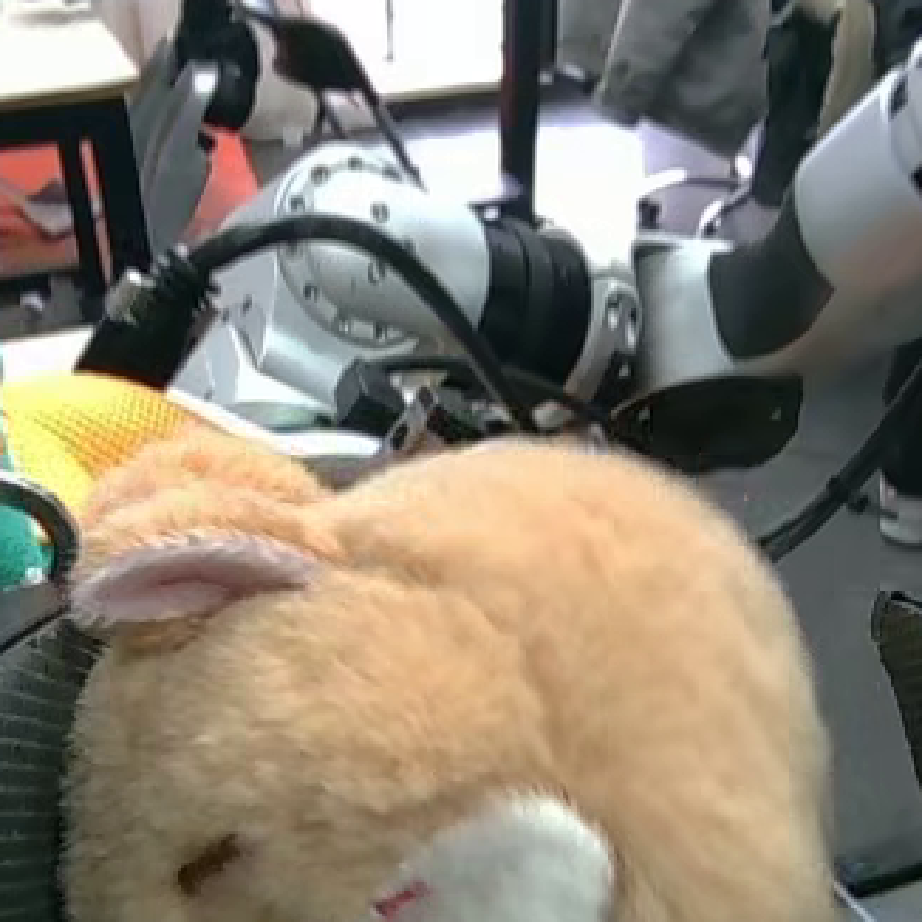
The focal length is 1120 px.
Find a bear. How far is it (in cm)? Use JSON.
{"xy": [456, 832], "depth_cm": 8.0}
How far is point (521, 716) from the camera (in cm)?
8.3
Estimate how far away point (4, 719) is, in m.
0.075
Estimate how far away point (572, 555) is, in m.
0.090
